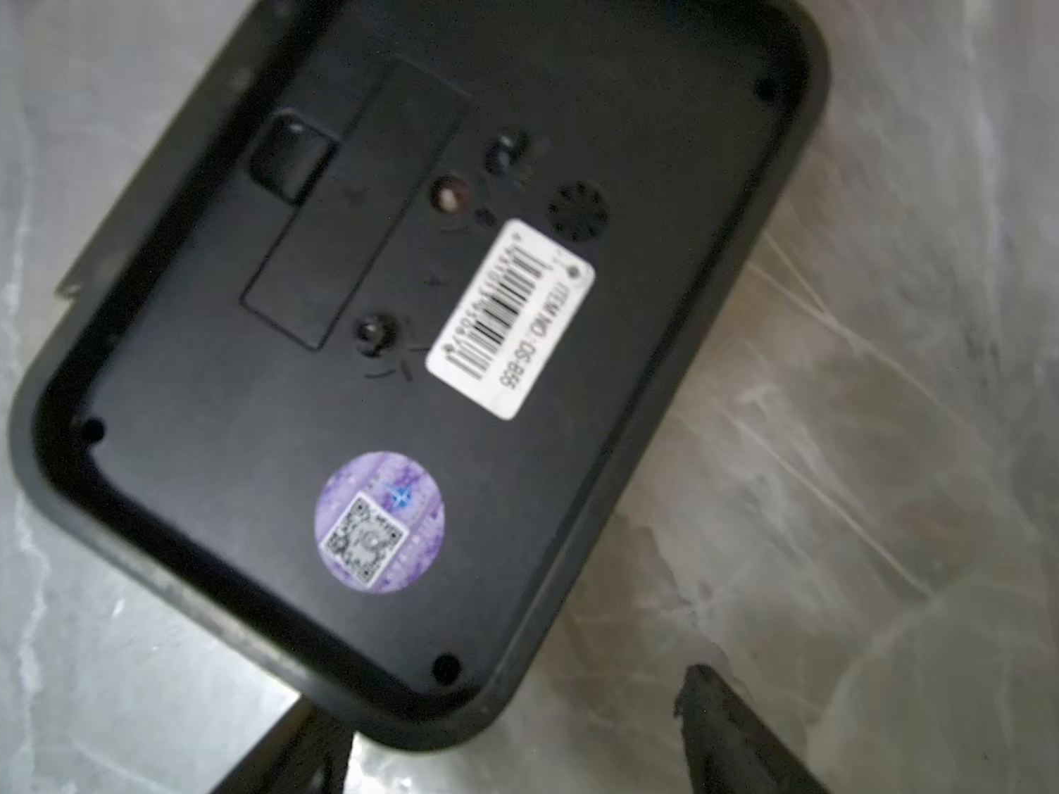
### In the real world, how wide is the paper barcode label at 493,347?
a. 0.8 inches
b. 0.4 inches
a

### In the real world, how wide is the round purple sticker?
a. 2.8 inches
b. 2.0 inches
c. 1.4 inches
d. 0.9 inches
d

### Length of the paper barcode label at 493,347?
a. 0.6 inches
b. 1.3 inches
b

### Distance, the paper barcode label at 493,347 to the round purple sticker at 381,505?
a. 3.7 inches
b. 1.4 inches
c. 2.2 inches
d. 0.8 inches
b

